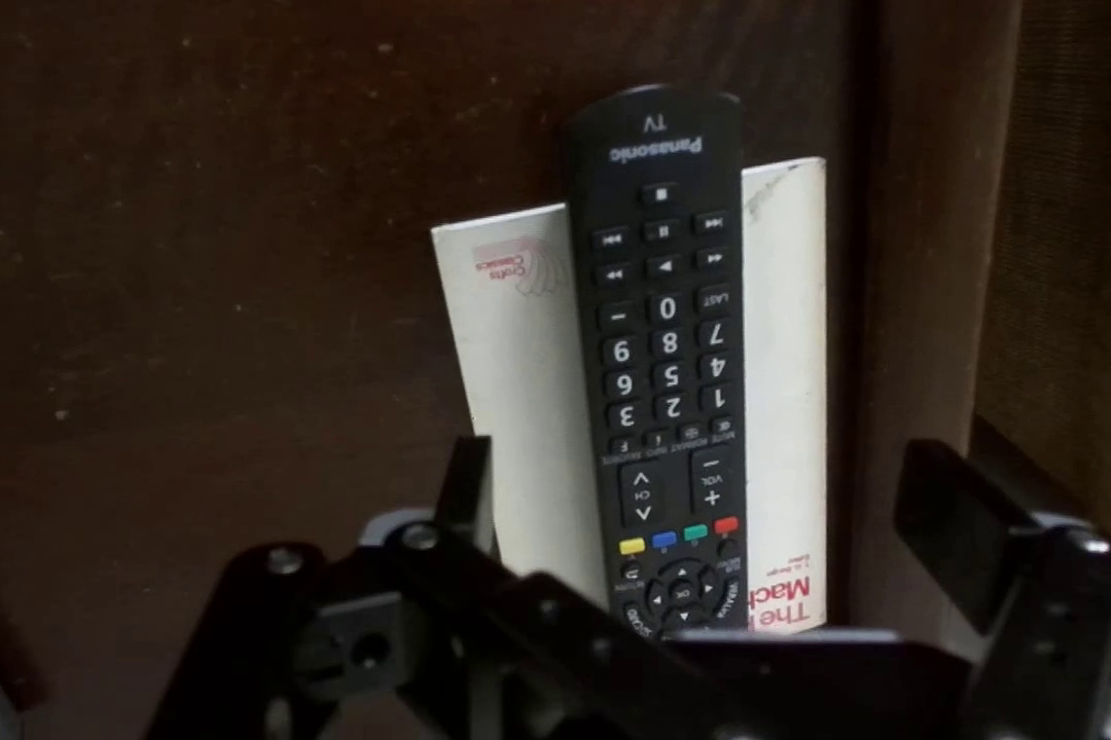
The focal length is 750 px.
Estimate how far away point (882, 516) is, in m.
0.279
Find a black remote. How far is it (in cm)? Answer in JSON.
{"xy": [651, 157], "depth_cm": 19.9}
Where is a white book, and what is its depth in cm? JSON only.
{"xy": [500, 253], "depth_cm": 22.5}
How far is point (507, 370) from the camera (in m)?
0.238
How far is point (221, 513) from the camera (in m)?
0.242
